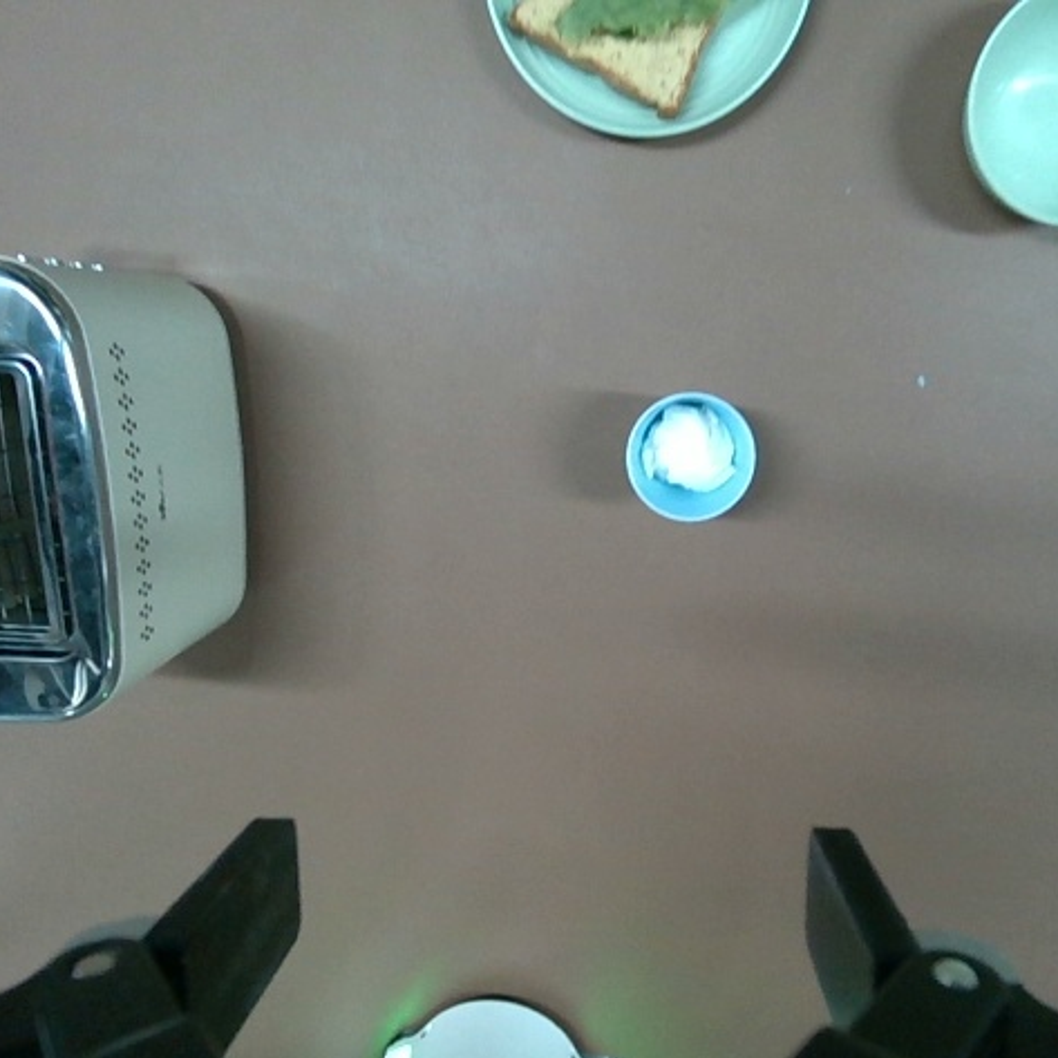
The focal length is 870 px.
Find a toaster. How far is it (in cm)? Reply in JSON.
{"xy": [68, 385], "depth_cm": 43.6}
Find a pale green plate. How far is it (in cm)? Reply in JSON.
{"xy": [752, 39], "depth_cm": 52.8}
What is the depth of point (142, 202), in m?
0.58
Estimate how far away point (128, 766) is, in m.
0.68
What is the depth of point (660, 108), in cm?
53.0
